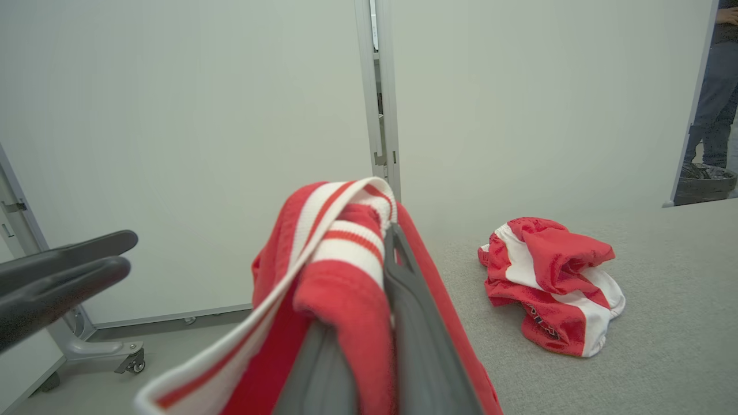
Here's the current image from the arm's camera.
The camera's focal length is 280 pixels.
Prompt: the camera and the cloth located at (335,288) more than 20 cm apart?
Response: Nope.

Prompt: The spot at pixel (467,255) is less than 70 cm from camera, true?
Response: Yep.

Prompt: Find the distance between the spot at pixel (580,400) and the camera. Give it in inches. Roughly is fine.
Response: Approximately 9 in.

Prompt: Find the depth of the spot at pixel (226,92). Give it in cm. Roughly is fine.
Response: Approximately 70 cm.

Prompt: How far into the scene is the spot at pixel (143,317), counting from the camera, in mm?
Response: Approximately 867 mm.

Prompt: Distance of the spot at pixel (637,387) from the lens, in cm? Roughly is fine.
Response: Approximately 24 cm.

